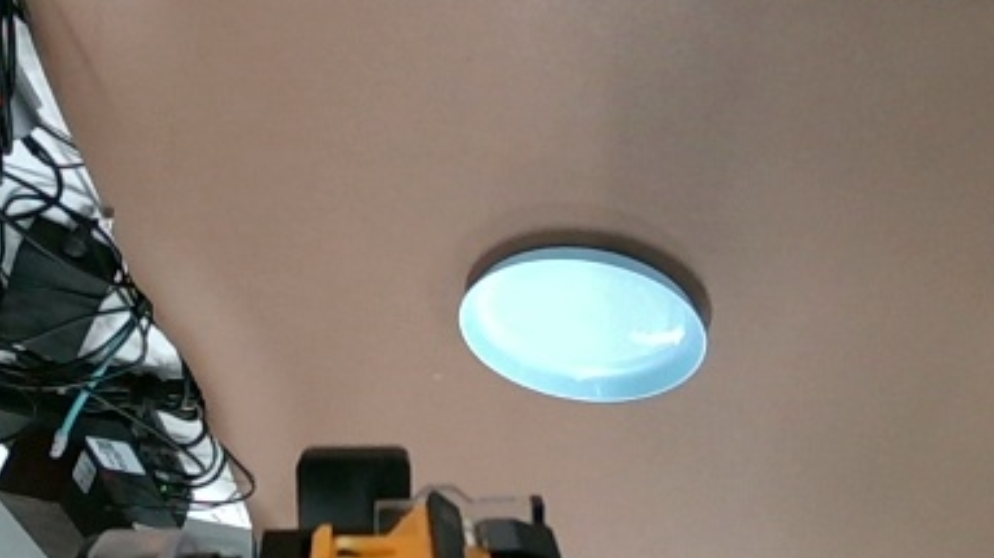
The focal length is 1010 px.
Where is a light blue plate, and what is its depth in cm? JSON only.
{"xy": [577, 323], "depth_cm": 76.4}
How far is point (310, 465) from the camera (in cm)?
20.2
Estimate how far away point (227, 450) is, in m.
1.07
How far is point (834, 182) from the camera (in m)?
0.61
